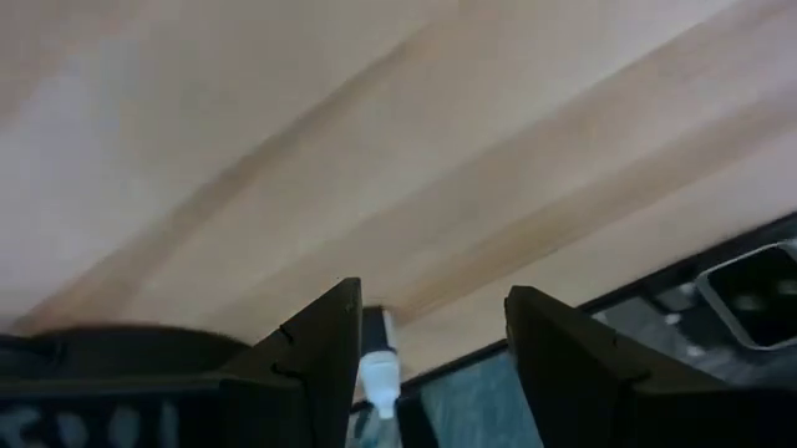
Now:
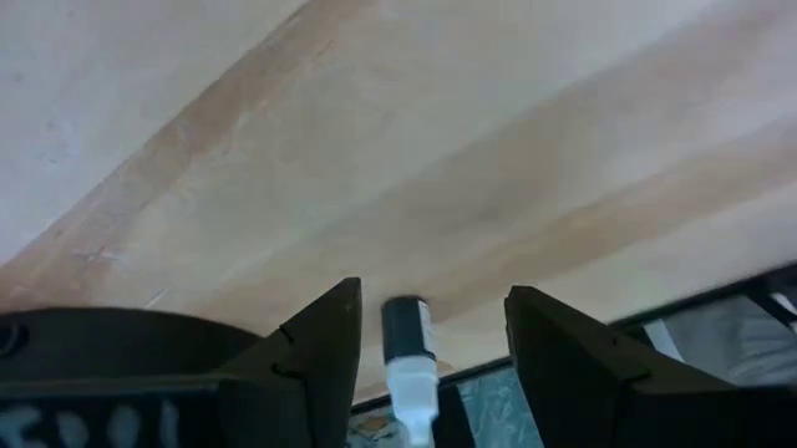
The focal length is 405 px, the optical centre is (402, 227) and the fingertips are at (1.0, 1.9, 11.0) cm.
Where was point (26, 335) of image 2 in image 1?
[65, 350]
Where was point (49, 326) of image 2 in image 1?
[84, 342]
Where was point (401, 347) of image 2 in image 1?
[371, 344]
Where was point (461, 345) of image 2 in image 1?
[420, 348]
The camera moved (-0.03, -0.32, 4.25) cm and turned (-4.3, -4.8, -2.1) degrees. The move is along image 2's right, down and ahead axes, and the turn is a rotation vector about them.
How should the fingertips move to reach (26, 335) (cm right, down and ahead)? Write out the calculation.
Same point in image 1: (65, 350)
Lens distortion: small
Corrected for the turn = (65, 350) rotated by (4.3, 4.8, 2.1) degrees = (121, 300)
Disparity in x = 121 − 26 = 95 px
Pixels from centre = 121 − 402 = -281 px
Depth = (focal length × move right − pixels from centre × move ahead) / disparity = (405 × (-0.03) − (-281) × 4.25) / 95 = (-12.15 − (-1194.25)) / 95 = 1182.1 / 95 = 12.4 cm
Right of the camera = (x − centre x) × depth / focal length = (26 − 402) × 12.4 / 405 = -11.5 cm
Down from the camera = (y − centre y) × depth / focal length = (335 − 227) × 12.4 / 405 = 3.3 cm
From the fingertips = (right, down, depth) − fingertips = (-11.5, 3.3, 12.4) − (1.0, 1.9, 11.0) = (-12.5, 1.4, 1.4) cm
Would the fingertips close on that exact spot? no
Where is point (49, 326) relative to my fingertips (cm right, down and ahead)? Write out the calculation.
Same point in image 1: (84, 342)
Lens distortion: small
Corrected for the turn = (84, 342) rotated by (4.3, 4.8, 2.1) degrees = (137, 294)
Disparity in x = 137 − 49 = 88 px
Pixels from centre = 137 − 402 = -265 px
Depth = (focal length × move right − pixels from centre × move ahead) / disparity = (405 × (-0.03) − (-265) × 4.25) / 88 = (-12.15 − (-1126.25)) / 88 = 1114.1 / 88 = 12.7 cm
Right of the camera = (x − centre x) × depth / focal length = (49 − 402) × 12.7 / 405 = -11.1 cm
Down from the camera = (y − centre y) × depth / focal length = (326 − 227) × 12.7 / 405 = 3.1 cm
From the fingertips = (right, down, depth) − fingertips = (-11.1, 3.1, 12.7) − (1.0, 1.9, 11.0) = (-12.1, 1.2, 1.7) cm
Would the fingertips close on that exact spot? no
